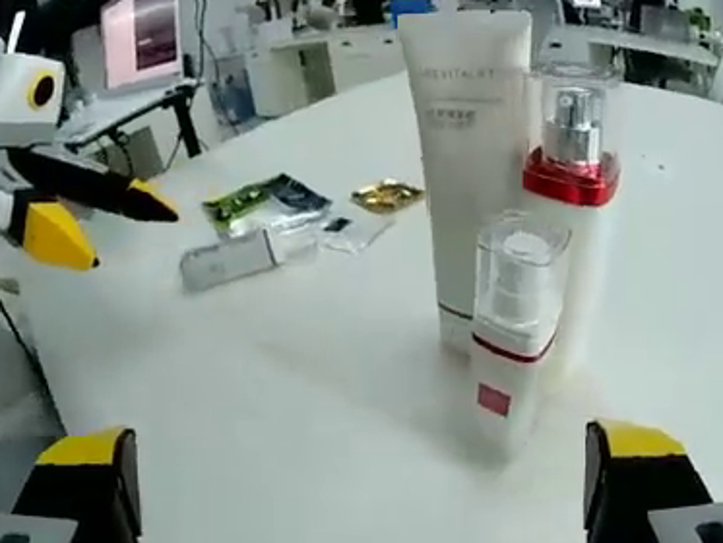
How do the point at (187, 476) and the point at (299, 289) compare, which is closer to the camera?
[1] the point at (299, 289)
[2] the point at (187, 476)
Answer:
2
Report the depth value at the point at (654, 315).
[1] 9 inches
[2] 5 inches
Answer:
1
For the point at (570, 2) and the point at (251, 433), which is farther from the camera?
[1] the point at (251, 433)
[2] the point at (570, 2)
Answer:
2
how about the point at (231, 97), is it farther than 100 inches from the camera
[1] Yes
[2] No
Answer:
1
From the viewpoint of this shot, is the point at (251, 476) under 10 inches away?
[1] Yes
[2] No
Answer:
1
